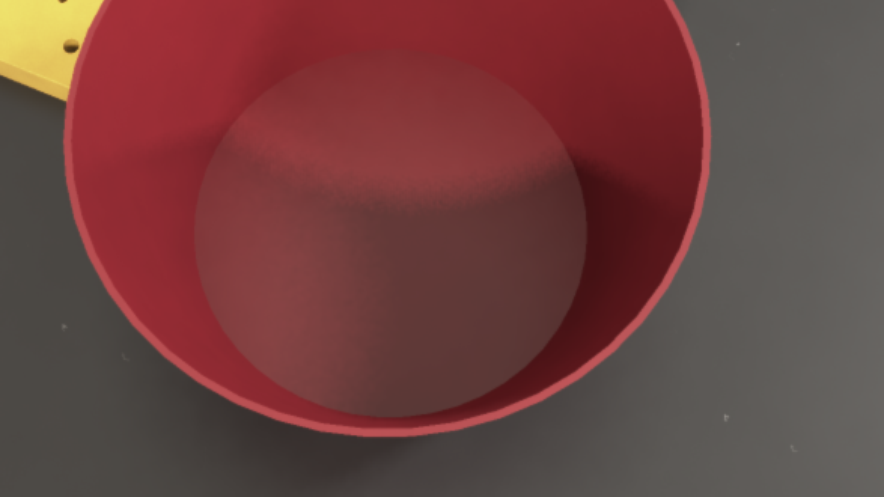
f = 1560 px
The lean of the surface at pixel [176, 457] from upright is 90°.
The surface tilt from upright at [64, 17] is 90°.
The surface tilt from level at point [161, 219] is 74°.
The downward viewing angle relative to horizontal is 70°.
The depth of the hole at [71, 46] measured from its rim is 0.8 centimeters.
